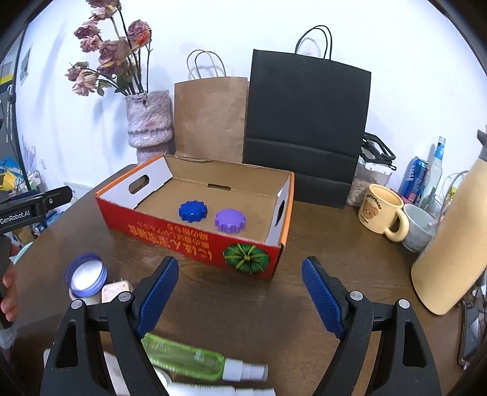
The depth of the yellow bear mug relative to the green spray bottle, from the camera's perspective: farther.
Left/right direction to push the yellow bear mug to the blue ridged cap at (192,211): left.
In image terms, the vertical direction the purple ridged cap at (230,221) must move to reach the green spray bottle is down.
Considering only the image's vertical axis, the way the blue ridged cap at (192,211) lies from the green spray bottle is up.
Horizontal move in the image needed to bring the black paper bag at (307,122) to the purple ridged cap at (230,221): left.
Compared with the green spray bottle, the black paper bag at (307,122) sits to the right in the photo.
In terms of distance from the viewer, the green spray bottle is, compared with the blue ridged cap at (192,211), closer.
